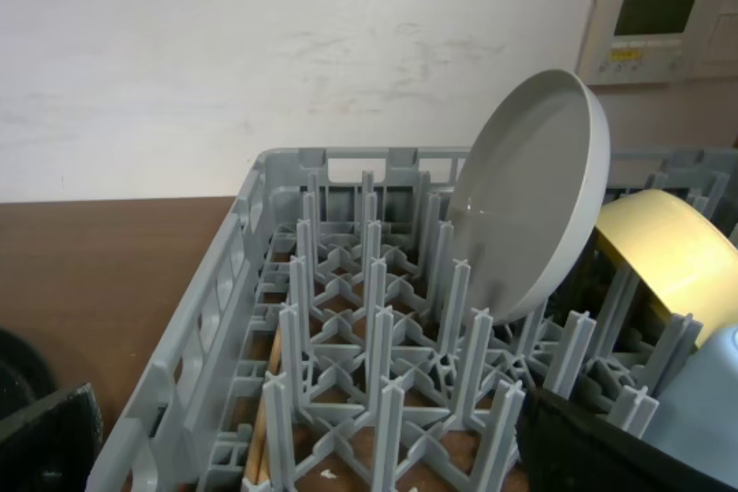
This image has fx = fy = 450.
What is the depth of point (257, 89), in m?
0.565
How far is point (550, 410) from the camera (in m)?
0.083
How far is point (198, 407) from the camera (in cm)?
23.9
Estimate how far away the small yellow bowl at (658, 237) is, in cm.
26.3
